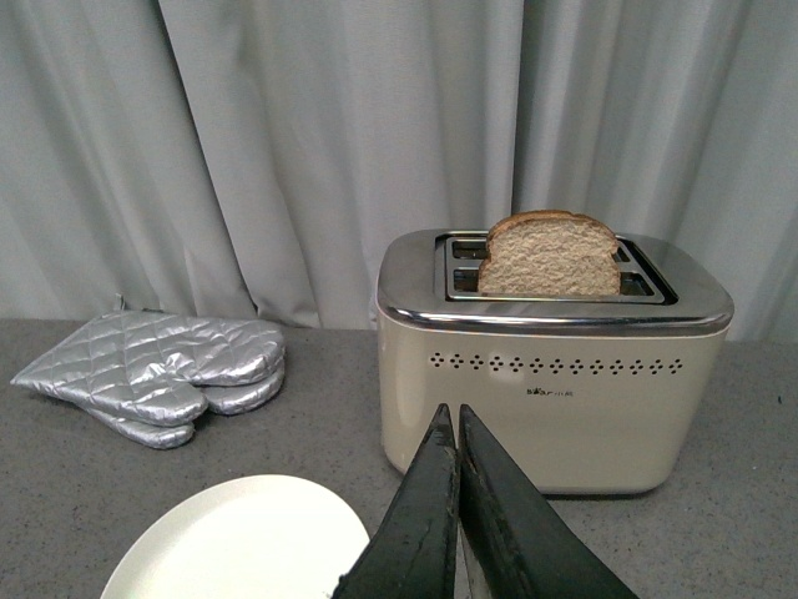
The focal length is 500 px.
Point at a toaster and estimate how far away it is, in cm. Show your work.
Position in the image: (582, 383)
Edges: (379, 358), (710, 367)
Size in the image = sqrt((710 - 379)^2 + (367 - 358)^2) = 331 px
Real size: about 23.0 cm
Distance from the camera = focal length * real size / size in the image = 500 * 23.0 / 331 = 34.7 cm
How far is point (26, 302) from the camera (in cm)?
66.2
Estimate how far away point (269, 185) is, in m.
0.54
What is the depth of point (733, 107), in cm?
52.3
